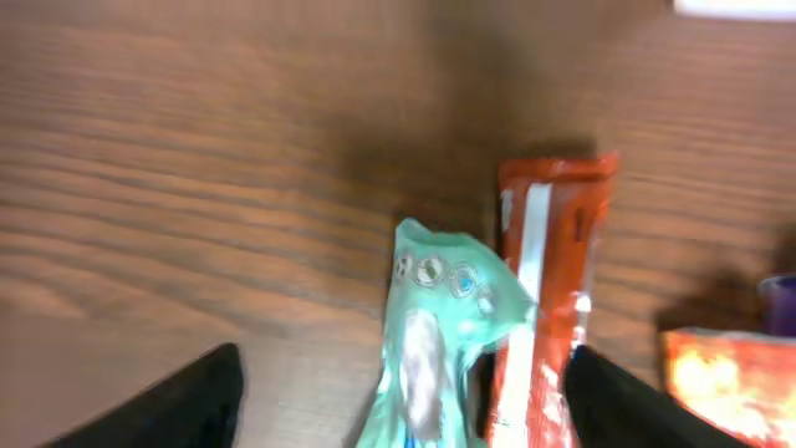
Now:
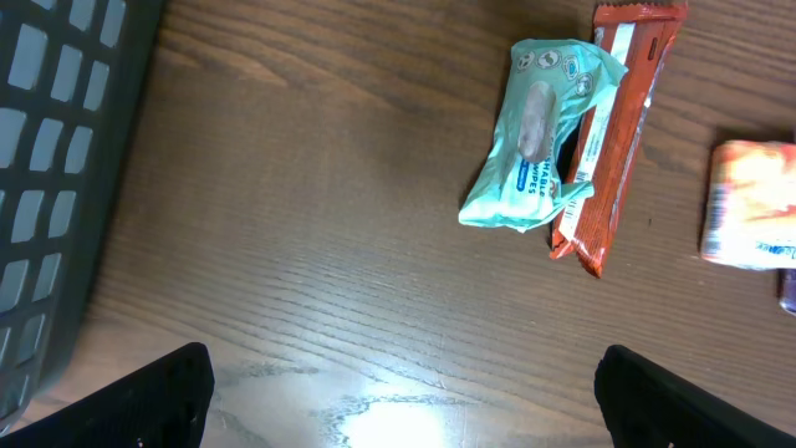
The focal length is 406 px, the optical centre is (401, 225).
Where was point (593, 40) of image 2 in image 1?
[500, 212]
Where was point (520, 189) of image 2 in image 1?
out of view
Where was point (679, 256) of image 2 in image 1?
out of view
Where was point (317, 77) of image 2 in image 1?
[129, 299]
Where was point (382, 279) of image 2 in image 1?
out of view
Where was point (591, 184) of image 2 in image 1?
[524, 441]
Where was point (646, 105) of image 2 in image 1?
[580, 306]
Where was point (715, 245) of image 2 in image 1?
out of view
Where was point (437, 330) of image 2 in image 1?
out of view
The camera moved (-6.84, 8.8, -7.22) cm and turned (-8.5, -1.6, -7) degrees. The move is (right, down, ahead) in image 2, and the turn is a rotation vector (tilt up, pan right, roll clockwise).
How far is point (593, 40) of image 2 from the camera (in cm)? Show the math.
Same point in image 1: (500, 212)
Lens distortion: small
Corrected for the turn = (500, 212) rotated by (8.5, 1.6, 7) degrees = (518, 164)
Disparity in y = 164 - 40 = 124 px
Pixels from centre = 164 - 225 = -61 px
Depth = (focal length * move down - pixels from centre * move ahead) / disparity = (406 * 8.8 - (-61) * (-7.22)) / 124 = (3572.8 - 440.42) / 124 = 3132.38 / 124 = 25.3 cm
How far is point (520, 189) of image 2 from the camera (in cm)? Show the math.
Same point in image 1: out of view, so can't triangulate
Depth by eye ~ 22.5 cm
